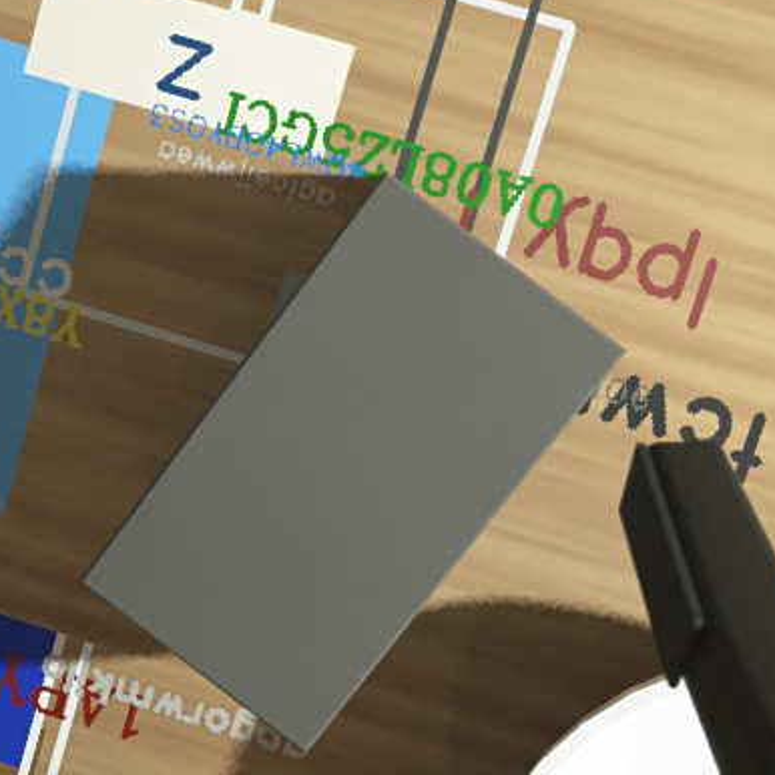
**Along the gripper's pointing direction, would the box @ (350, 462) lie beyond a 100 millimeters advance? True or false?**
false

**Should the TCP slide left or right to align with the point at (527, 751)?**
right

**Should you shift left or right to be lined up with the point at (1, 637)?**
left

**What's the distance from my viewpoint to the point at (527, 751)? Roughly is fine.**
248 millimeters

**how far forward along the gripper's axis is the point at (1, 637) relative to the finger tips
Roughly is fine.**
64 millimeters

